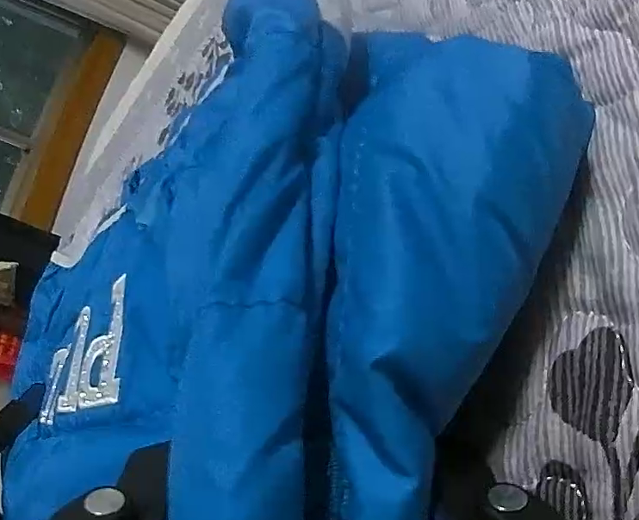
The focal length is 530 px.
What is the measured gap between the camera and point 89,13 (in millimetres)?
1990

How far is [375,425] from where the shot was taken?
0.078 metres

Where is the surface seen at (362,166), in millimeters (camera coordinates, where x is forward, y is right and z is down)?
(96, 8, -17)

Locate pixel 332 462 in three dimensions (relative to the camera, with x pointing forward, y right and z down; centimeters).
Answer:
(8.0, 0.2, 3.2)

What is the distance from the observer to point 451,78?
99 millimetres

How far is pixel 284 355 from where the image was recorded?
3.17 inches

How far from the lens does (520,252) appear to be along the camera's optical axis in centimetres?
8.8

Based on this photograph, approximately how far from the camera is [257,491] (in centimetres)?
7.1

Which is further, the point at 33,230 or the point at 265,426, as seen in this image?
the point at 33,230

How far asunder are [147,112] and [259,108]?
0.617 metres

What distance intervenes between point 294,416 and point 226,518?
1.9 centimetres

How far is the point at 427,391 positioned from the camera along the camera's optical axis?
8.2 cm

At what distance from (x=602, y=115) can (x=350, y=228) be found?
0.065 m

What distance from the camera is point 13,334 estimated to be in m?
1.398

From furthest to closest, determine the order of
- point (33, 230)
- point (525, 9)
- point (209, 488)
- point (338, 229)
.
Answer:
point (33, 230) → point (525, 9) → point (338, 229) → point (209, 488)

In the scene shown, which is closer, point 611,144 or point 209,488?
point 209,488

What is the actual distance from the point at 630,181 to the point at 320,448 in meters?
0.079

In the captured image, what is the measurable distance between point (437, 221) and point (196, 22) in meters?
0.581

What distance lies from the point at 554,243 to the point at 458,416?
0.043 m

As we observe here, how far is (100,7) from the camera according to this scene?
77.82 inches

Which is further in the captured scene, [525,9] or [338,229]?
[525,9]

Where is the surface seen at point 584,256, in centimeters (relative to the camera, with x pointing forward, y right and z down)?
(9.8, 5.4, -0.1)

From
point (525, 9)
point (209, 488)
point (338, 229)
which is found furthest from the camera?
point (525, 9)
